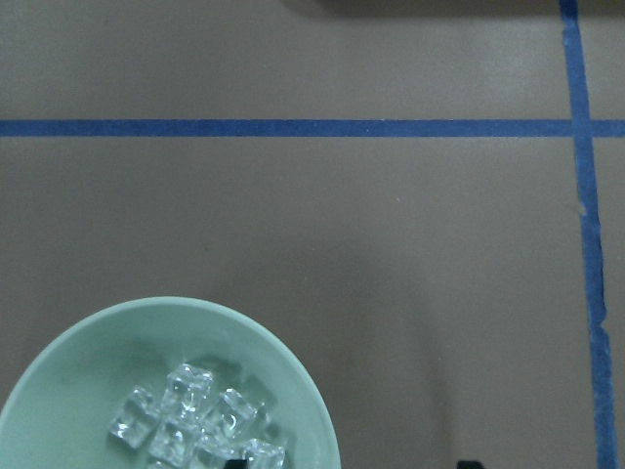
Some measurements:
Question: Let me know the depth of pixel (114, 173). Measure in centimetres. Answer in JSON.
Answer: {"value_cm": 24.8}

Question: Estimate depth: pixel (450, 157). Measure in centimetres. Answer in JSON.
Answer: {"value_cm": 24.1}

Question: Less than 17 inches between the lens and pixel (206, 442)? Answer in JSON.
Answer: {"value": true}

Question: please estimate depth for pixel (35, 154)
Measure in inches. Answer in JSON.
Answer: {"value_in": 9.9}

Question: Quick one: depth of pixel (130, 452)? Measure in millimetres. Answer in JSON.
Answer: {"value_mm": 212}

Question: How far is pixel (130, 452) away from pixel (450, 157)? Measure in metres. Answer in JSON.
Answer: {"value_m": 0.216}

